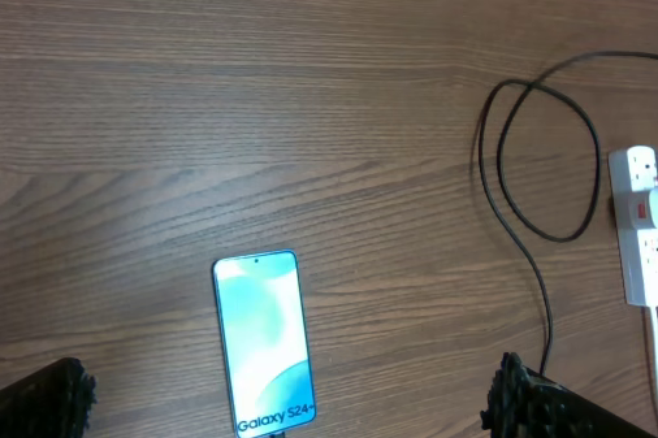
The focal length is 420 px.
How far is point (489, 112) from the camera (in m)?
0.482
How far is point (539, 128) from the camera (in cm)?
50.9
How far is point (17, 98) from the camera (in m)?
0.317
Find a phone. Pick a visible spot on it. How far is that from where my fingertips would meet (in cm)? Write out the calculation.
Where the fingertips would meet: pixel (293, 383), depth ≈ 9.5 cm
Phone: pixel (258, 278), depth ≈ 36.9 cm
Ahead = object depth - fingertip depth = 36.9 - 9.5 = 27.4 cm
Right of the fingertips ≈ -3.4 cm
Down from the fingertips ≈ 0.6 cm
Straight-line distance = √(ahead² + right² + down²) = √(27.4² + (-3.4)² + 0.6²) = 27.6 cm
